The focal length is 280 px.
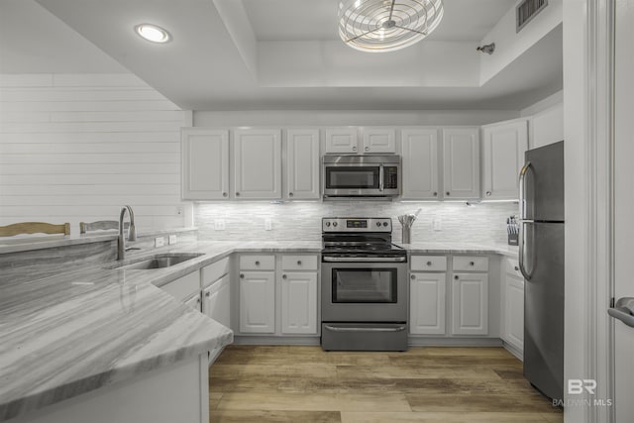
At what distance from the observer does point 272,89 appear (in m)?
2.92

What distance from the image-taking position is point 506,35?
2469 mm

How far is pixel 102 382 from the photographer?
556mm

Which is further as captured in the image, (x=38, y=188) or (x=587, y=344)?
(x=38, y=188)

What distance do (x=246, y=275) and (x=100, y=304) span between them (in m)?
1.81

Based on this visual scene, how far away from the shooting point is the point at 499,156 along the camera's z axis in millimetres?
2904

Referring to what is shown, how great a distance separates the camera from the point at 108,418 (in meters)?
0.60

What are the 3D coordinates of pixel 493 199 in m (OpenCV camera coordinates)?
(1.85, -0.12, 2.96)

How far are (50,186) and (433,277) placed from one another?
4661 mm

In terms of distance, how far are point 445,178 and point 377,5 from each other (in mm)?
1910

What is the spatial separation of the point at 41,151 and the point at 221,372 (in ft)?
11.9

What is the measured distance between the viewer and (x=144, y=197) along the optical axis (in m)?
3.55

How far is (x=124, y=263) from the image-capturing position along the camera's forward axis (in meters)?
1.91

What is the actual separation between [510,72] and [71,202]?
5080mm

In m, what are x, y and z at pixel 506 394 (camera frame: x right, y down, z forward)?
(1.34, 1.30, 2.01)

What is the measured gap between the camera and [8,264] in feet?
4.18

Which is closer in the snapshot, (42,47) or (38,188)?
(42,47)

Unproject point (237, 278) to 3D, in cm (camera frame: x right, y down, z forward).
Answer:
(-79, 67, 282)

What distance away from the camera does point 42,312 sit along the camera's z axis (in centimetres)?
96

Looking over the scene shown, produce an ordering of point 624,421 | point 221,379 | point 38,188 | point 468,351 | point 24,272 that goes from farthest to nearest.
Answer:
point 38,188 > point 468,351 > point 221,379 > point 24,272 > point 624,421

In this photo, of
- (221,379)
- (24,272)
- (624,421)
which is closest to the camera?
(624,421)

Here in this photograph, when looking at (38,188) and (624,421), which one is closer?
(624,421)

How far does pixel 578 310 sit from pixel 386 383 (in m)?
1.51
